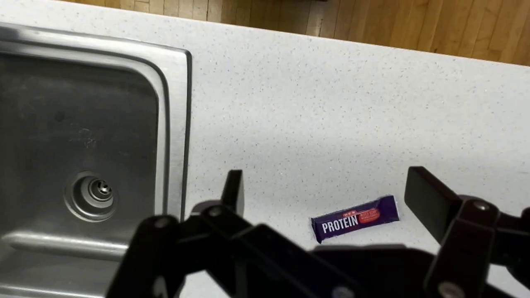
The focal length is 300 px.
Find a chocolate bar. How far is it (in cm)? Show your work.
Position in the image: (374, 213)
Edge pixels: (313, 230), (396, 207)
Size in the image = √((396 - 313)² + (230 - 207)²) = 86 px
Actual size ≈ 13.8 cm
Depth = focal length × actual size / size in the image = 300 × 13.8 / 86 = 48.1 cm
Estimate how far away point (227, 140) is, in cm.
47.2
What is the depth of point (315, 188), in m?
0.493
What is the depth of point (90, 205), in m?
0.673
